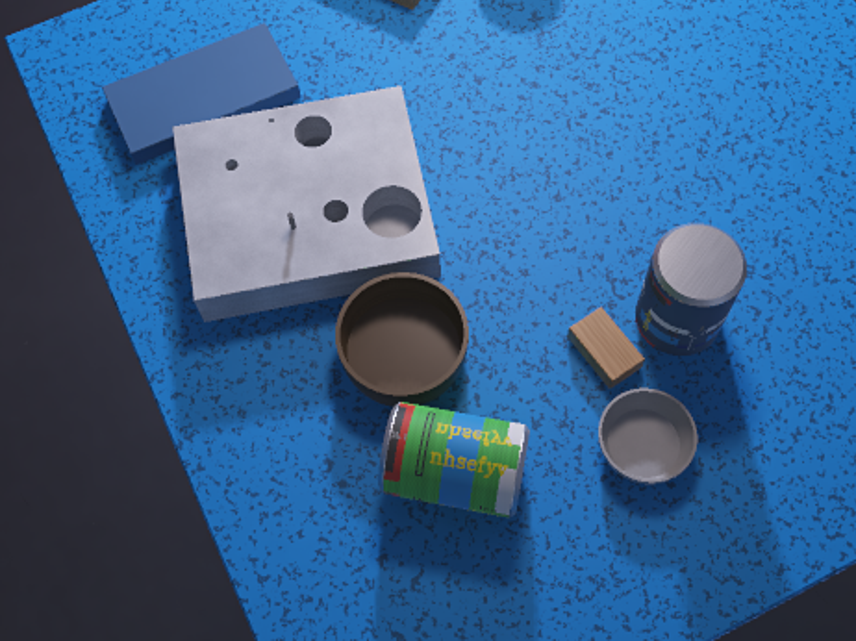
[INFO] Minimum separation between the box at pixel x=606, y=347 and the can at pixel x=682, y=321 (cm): 1.7
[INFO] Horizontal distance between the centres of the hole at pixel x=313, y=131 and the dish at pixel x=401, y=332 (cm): 21.4
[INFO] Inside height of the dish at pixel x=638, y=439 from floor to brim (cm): 2.3
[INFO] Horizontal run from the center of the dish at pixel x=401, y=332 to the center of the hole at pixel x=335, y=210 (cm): 12.9
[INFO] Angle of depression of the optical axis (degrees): 66
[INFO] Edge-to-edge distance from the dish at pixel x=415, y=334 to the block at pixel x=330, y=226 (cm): 0.8
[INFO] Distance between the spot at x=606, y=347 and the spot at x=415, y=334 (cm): 16.4
